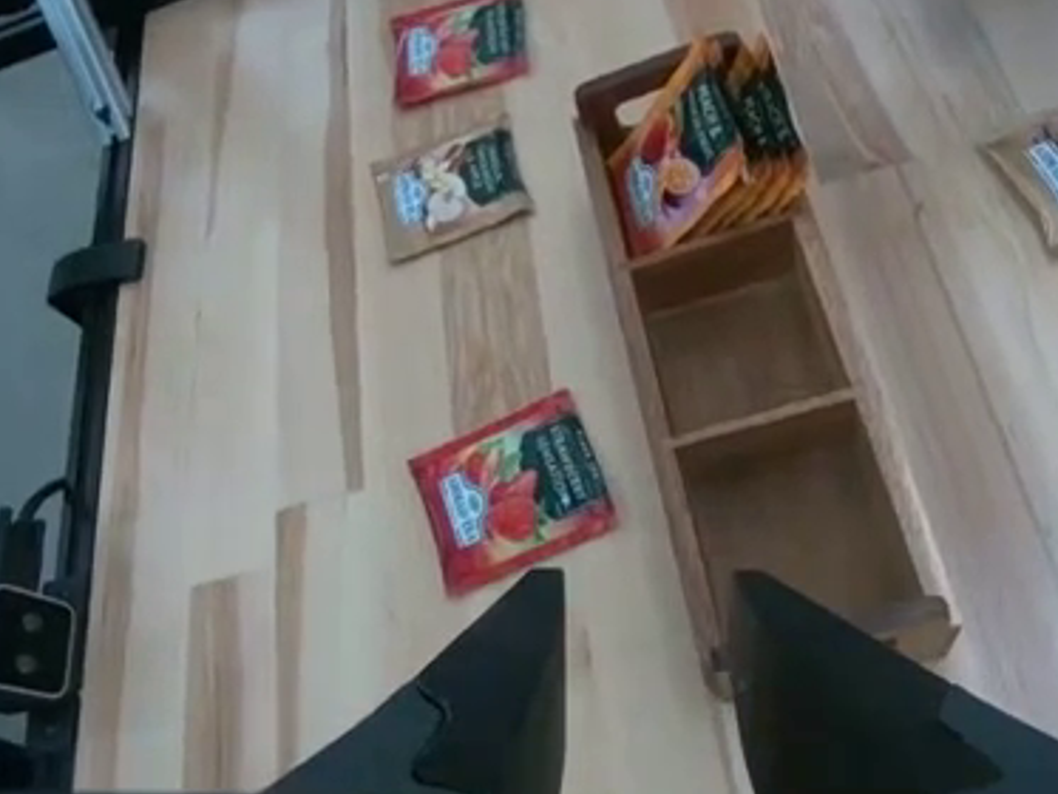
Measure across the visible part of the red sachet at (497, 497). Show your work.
Actual span ≈ 7.3 cm
Opposite edges: (432, 526), (594, 457)
Span in the image = √((594 - 432)² + (526 - 457)²) = 176 px
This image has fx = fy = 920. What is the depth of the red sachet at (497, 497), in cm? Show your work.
Depth = focal length · actual span / span in the image = 920 · 7.3 / 176 = 38.2 cm
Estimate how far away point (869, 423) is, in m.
0.302
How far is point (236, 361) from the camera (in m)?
0.454
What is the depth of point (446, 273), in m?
0.438
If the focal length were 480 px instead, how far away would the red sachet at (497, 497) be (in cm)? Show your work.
Depth = focal length · actual span / span in the image = 480 · 7.3 / 176 = 19.9 cm
